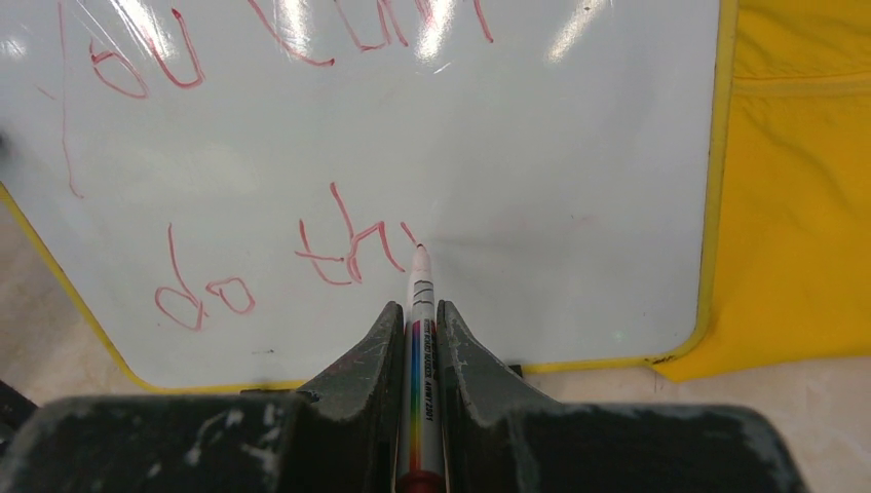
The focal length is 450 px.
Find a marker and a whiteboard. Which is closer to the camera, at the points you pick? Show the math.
Marker: pixel (418, 457), depth ≈ 8.6 cm
Whiteboard: pixel (252, 141), depth ≈ 20.2 cm
Compare the depths: 8.6 < 20.2
Closer: marker
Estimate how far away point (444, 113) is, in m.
0.184
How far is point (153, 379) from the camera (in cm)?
28.8
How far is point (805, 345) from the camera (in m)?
0.216
